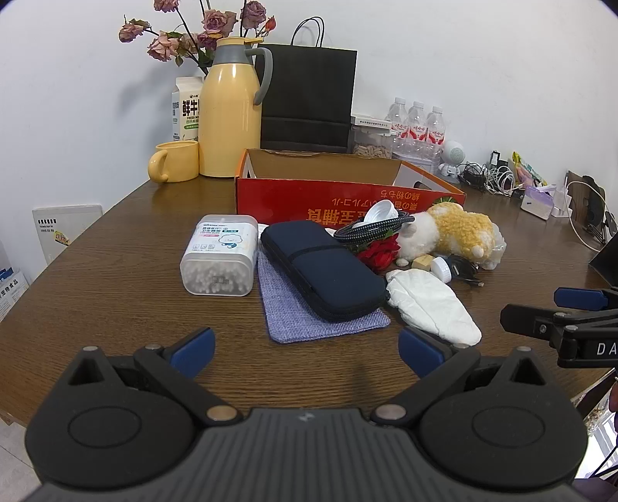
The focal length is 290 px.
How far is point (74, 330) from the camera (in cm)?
18.2
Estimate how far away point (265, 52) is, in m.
0.460
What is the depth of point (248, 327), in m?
0.220
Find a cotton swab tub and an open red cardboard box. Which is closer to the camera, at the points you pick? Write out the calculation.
Cotton swab tub: at (220, 255), depth ≈ 23.3 cm
Open red cardboard box: at (348, 193), depth ≈ 35.0 cm
Depths: 23.3 < 35.0
Answer: cotton swab tub
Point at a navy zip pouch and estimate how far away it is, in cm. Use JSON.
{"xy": [325, 267], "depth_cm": 24.8}
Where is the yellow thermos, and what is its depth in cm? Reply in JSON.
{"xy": [230, 112], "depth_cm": 51.5}
